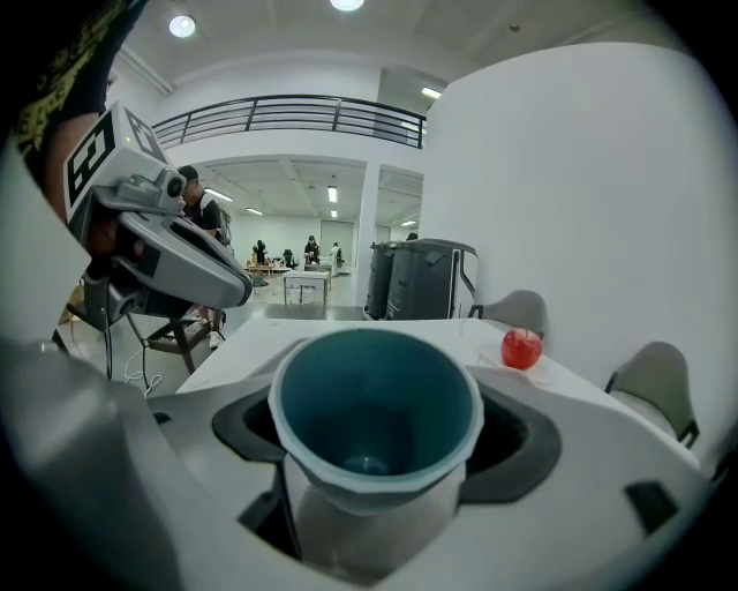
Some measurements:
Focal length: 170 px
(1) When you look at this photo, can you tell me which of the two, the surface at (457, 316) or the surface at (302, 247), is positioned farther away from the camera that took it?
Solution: surface at (302, 247)
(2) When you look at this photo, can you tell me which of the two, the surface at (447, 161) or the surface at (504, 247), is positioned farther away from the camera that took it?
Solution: surface at (447, 161)
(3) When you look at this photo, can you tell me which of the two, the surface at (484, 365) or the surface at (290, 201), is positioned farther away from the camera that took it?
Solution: surface at (290, 201)
